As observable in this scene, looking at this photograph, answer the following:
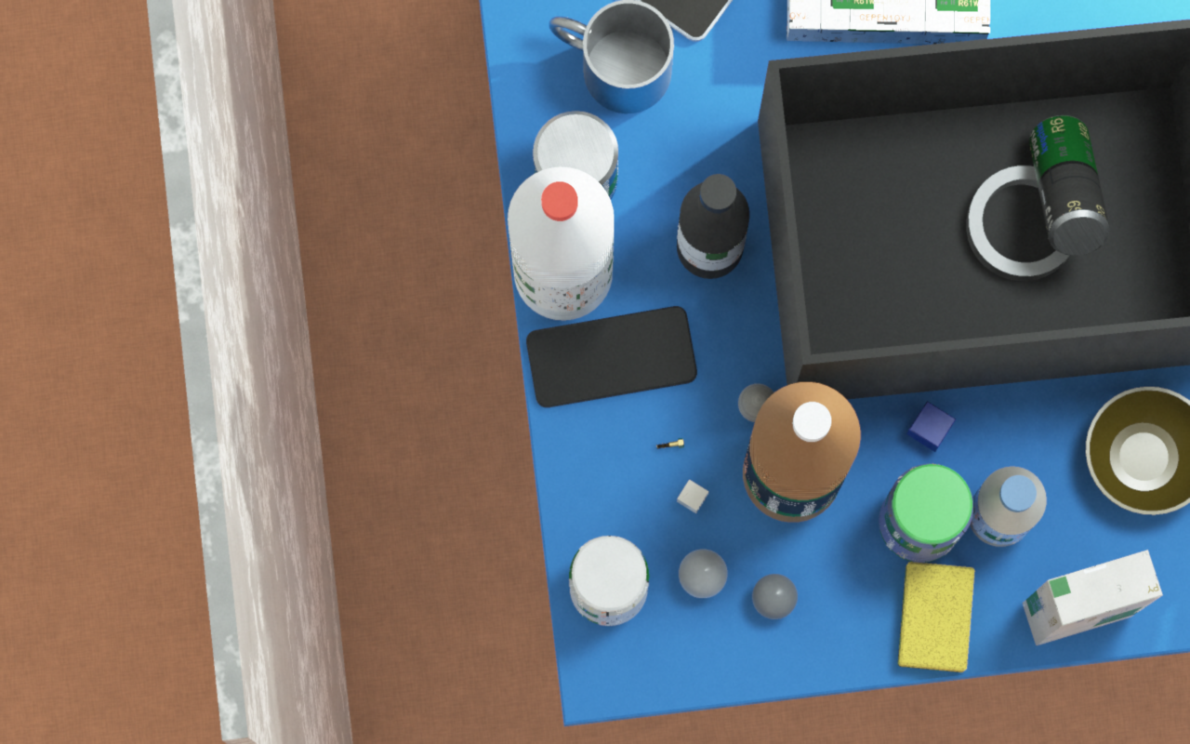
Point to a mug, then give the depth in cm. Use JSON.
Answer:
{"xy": [623, 54], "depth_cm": 333.4}

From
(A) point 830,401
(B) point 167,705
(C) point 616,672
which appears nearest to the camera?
(A) point 830,401

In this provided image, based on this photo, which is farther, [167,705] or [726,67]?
[167,705]

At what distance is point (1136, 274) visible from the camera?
10.832 ft

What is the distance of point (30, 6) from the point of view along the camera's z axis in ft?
14.124

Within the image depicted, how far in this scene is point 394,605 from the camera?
4191mm

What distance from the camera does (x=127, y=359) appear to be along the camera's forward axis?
166.83 inches

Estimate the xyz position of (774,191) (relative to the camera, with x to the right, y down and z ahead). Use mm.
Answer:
(155, -156, 3195)

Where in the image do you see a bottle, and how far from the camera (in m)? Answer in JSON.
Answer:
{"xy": [1008, 506], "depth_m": 3.124}

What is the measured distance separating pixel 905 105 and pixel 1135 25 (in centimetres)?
25.8

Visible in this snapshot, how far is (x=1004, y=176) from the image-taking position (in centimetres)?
329.2

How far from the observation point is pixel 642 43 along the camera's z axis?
3335mm

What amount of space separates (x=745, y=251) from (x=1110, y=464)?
0.374 meters

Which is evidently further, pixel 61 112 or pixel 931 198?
pixel 61 112

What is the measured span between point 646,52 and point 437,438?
38.82 inches

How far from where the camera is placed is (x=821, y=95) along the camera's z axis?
126.87 inches

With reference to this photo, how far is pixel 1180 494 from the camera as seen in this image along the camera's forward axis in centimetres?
325.2

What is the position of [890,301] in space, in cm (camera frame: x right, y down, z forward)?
(26.3, -6.2, 329.8)

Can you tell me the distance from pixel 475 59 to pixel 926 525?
4.353ft
